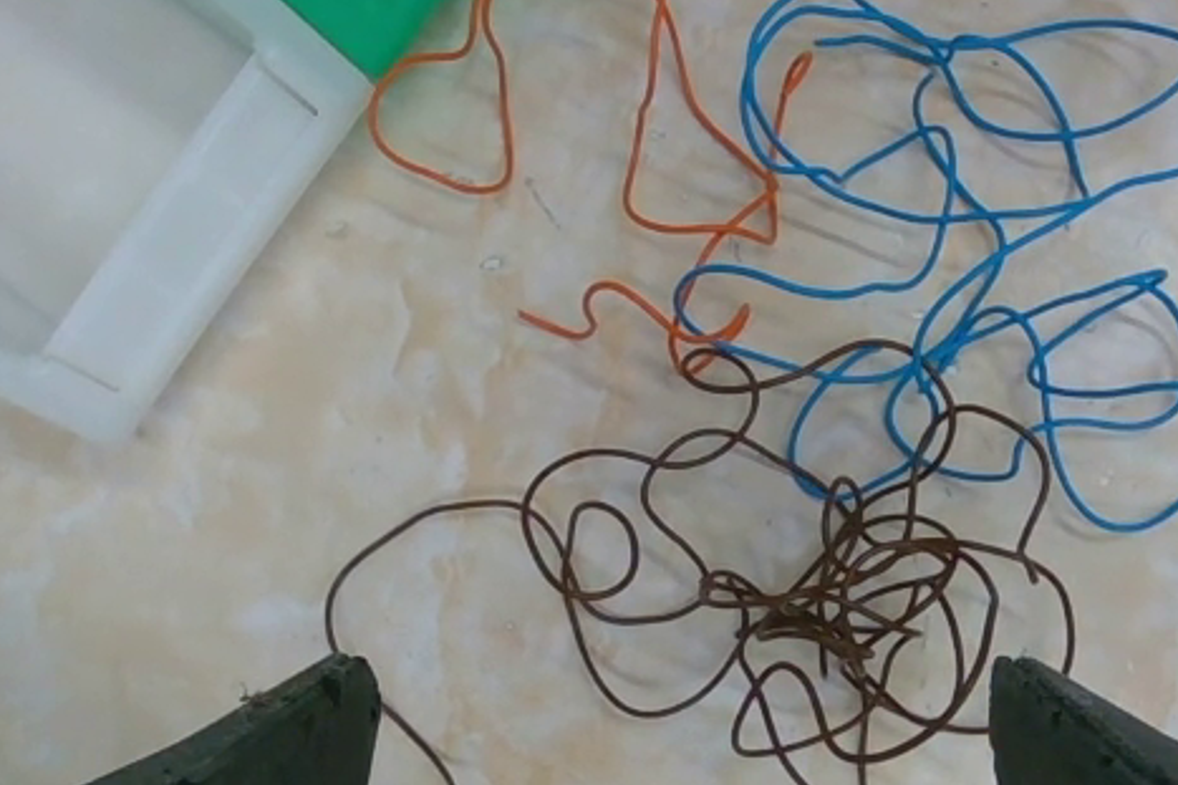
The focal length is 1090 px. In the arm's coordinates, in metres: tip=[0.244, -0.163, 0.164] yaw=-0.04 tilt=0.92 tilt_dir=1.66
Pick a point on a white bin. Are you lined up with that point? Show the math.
White bin: at (3, 129)
Going straight down, the gripper lands at: (773, 641)
Offset right in the image: about -0.228 m
Offset up in the image: about 0.151 m
Image right, in the arm's axes = (cos(yaw), sin(yaw)) = (cos(-0.04), sin(-0.04)) = (0.999, -0.040)
Image up, in the arm's axes = (-sin(yaw), cos(yaw)) = (0.040, 0.999)
Move = offset right * image right + offset up * image up = -0.228 * (0.999, -0.040) + 0.151 * (0.040, 0.999) = (-0.222, 0.160) m
Target = tip + move = (0.244, -0.163) + (-0.222, 0.160) = (0.022, -0.003) m
Length of the move = sqrt((-0.222)^2 + 0.160^2) = 0.274 m
Lined up (within 0.02 m)? 0.274 >= 0.02, so no
